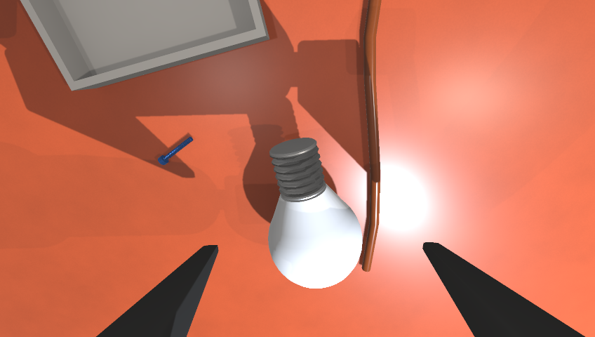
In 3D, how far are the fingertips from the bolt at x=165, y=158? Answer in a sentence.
Right now, the bolt at x=165, y=158 is 11 cm from the gripper tips.
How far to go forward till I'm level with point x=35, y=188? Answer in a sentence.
The approach depth from the fingertips to point x=35, y=188 is about 4 cm.
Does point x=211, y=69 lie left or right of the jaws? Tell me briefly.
Measured against the claw, point x=211, y=69 lies left.
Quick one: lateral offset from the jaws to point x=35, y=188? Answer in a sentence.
The side-to-side move that centers the gripper on point x=35, y=188 is 19 cm to the left.
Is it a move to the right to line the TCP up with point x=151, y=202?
Nope
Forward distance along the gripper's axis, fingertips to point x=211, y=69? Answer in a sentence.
Projected onto the approach axis, the distance from the fingertips to point x=211, y=69 comes to 4 cm.
